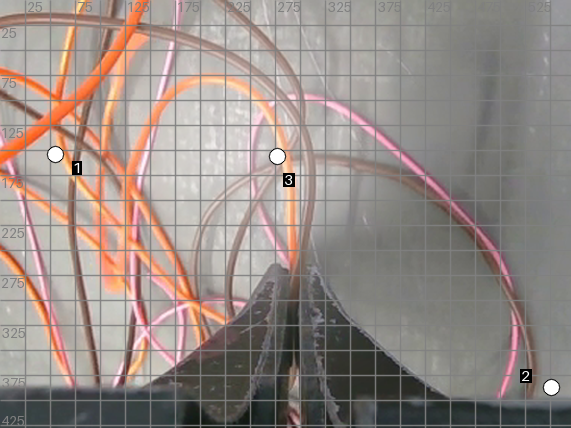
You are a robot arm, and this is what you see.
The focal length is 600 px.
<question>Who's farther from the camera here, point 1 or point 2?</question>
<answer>point 1</answer>
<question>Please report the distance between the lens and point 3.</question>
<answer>14.7 centimetres</answer>
